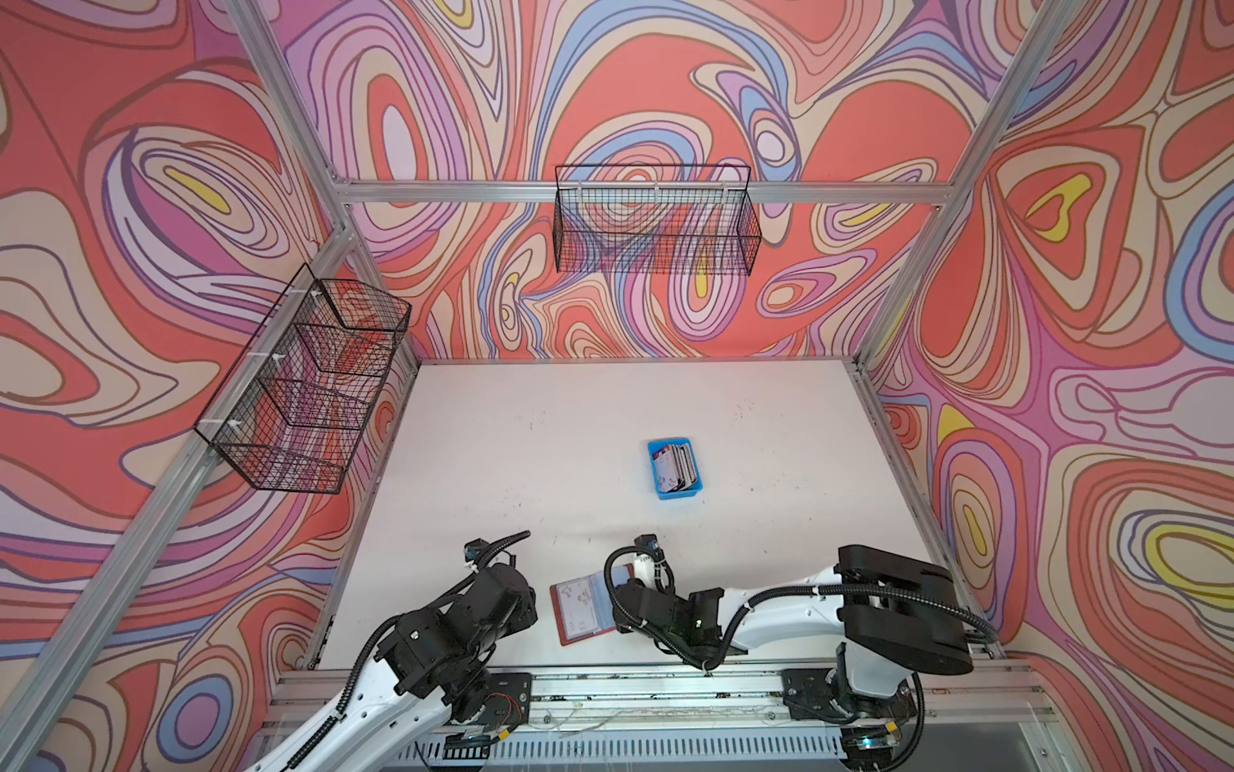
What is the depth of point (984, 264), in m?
0.869
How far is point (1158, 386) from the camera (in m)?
0.584
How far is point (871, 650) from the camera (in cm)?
45.5
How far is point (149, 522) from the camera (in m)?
0.544
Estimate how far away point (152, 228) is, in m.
0.571
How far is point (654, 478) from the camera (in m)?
0.975
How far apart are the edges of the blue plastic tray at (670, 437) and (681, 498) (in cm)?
13.5
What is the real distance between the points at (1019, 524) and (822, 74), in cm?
83.5
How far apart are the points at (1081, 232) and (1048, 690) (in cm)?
70.8
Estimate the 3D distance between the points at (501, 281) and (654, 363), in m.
0.445
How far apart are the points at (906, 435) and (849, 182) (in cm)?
58.5
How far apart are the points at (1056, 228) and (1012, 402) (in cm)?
27.8
